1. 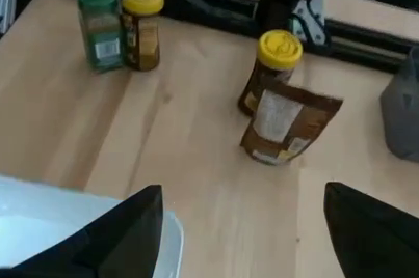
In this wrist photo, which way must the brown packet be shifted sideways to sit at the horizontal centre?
left
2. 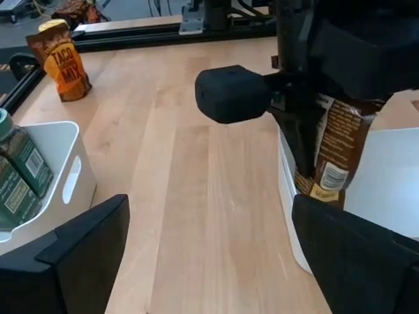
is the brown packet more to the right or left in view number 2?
left
